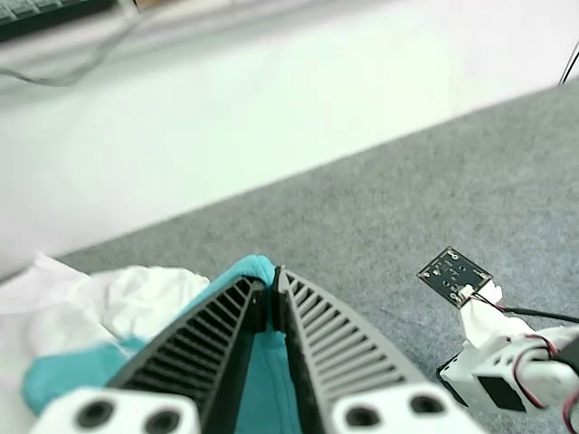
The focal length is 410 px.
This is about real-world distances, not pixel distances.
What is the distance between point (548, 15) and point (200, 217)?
0.596 metres

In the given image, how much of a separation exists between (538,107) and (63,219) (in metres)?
0.746

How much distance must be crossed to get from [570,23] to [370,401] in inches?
31.13

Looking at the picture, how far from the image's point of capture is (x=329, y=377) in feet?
0.275

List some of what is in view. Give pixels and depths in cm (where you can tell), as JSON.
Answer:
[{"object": "white shirt", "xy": [136, 290], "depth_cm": 48.2}, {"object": "teal shirt", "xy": [256, 268]}]

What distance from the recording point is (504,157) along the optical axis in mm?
608

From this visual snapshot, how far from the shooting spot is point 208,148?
54.1 centimetres

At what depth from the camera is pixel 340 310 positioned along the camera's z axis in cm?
10.5

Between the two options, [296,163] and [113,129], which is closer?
[113,129]

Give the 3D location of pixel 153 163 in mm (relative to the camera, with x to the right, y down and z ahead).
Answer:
(-164, -64, 524)

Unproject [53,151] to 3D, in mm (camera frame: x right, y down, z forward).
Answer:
(-256, -70, 462)

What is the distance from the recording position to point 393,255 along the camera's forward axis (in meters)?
0.499

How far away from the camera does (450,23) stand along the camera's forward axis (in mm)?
552

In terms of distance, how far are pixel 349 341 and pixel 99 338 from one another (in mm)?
421

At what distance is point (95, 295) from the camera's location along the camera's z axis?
0.481 m

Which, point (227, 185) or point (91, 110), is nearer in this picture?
point (91, 110)

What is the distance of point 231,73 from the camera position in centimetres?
47.9
